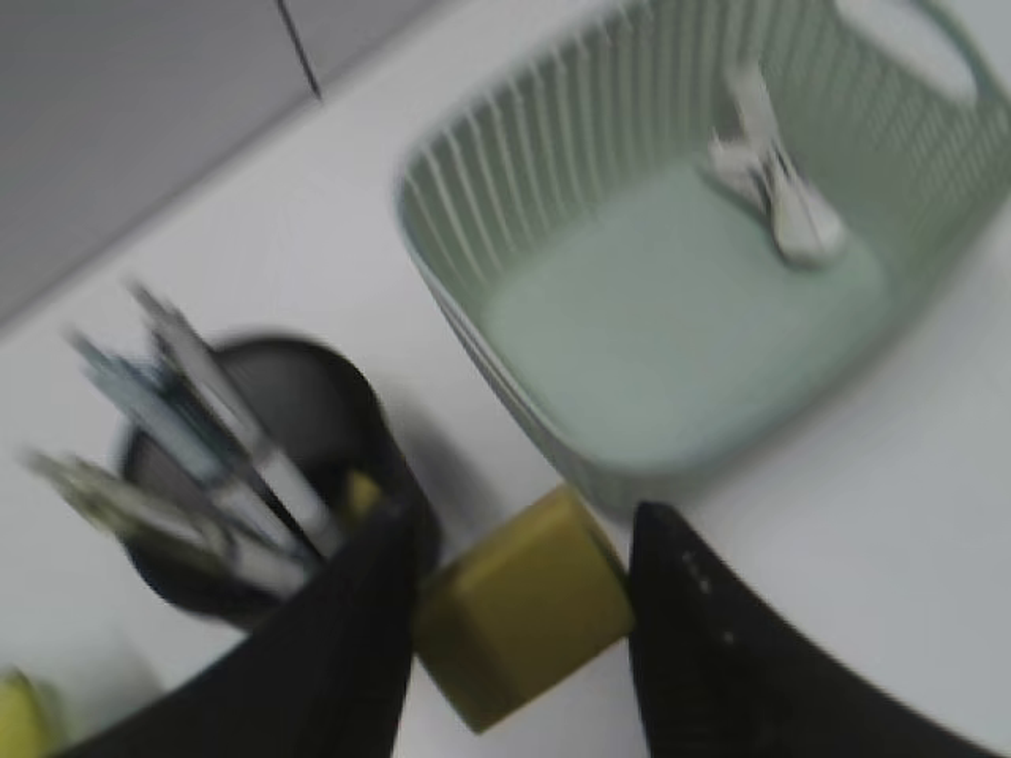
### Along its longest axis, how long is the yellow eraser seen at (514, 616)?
3.1 cm

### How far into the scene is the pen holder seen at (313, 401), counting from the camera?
21.7 cm

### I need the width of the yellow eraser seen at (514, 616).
2.2 cm

